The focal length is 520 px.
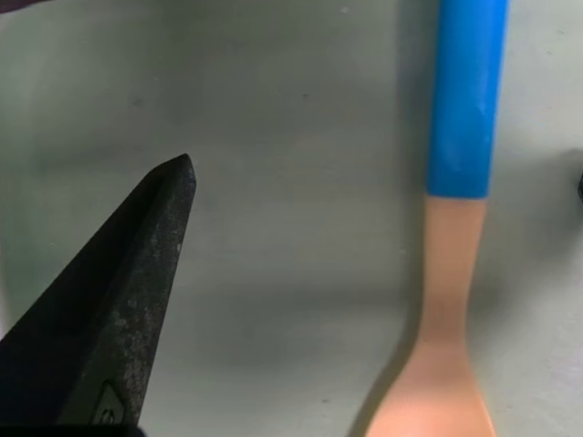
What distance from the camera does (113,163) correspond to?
0.143 meters

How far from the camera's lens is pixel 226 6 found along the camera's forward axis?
0.128m

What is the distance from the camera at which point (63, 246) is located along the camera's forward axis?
0.150m

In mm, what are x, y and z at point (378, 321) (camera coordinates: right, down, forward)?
(23, 27, 138)

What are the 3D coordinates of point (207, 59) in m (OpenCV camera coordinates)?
(-0.021, -0.040, 0.133)

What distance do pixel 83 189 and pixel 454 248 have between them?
0.099 meters

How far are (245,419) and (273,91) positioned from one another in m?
0.091

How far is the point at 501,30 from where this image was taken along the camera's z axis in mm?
103

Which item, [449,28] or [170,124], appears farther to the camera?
[170,124]

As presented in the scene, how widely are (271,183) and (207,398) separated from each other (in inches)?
2.52

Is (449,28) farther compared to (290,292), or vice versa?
(290,292)

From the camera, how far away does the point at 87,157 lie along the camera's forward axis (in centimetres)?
14.4

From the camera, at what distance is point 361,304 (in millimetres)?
138

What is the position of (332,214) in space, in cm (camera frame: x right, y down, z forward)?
(1.1, -0.1, 13.5)

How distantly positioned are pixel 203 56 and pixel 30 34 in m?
0.043

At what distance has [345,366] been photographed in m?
0.142

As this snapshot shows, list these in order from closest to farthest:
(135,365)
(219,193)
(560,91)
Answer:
(135,365) → (560,91) → (219,193)

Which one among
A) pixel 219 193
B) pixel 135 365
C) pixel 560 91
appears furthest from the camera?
pixel 219 193

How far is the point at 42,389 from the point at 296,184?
0.259 ft

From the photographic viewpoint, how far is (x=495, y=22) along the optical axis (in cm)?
10.2

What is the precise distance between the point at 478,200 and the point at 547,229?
24mm

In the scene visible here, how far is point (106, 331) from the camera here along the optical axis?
7.9 centimetres

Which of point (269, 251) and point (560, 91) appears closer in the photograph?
point (560, 91)
